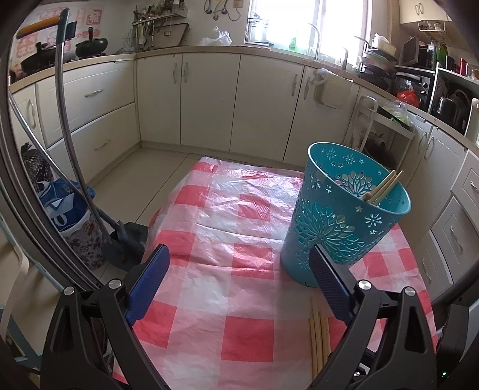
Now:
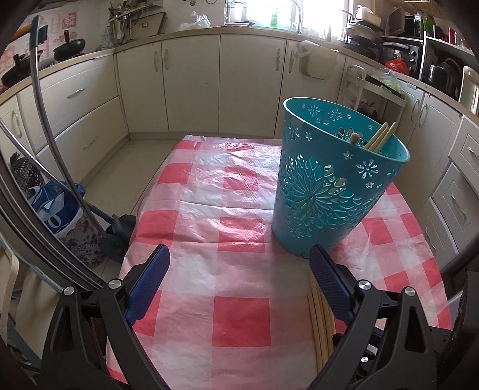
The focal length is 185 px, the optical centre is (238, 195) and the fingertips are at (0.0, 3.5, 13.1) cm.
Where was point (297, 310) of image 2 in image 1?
[299, 332]
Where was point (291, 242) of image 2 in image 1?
[298, 273]
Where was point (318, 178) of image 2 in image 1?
[330, 224]
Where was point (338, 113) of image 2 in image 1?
[352, 158]
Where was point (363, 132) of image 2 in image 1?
[373, 177]
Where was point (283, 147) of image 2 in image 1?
[302, 191]
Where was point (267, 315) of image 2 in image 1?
[272, 335]
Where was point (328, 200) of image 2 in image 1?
[337, 241]
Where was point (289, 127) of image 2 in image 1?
[312, 176]
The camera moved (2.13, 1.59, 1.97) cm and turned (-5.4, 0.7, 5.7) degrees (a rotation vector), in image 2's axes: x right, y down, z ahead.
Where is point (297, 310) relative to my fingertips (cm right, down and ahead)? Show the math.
Same point in image 1: (299, 332)
Lens distortion: too large to triangulate
Estimated depth ≈ 16.1 cm
Right of the camera ≈ 6.3 cm
Down from the camera ≈ 12.2 cm
From the fingertips = (right, down, depth) - fingertips = (6.3, 12.2, 16.1) - (0.0, 3.5, 13.1) = (6.3, 8.7, 3.0) cm
Would the fingertips close on that exact spot? no
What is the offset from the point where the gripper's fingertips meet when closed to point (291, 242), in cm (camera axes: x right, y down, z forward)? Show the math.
Same point in image 1: (298, 273)
Lens distortion: too large to triangulate
Estimated depth ≈ 20.2 cm
Right of the camera ≈ 6.2 cm
Down from the camera ≈ 5.5 cm
From the fingertips = (right, down, depth) - fingertips = (6.2, 5.5, 20.2) - (0.0, 3.5, 13.1) = (6.2, 2.0, 7.1) cm
Would the fingertips close on that exact spot? no
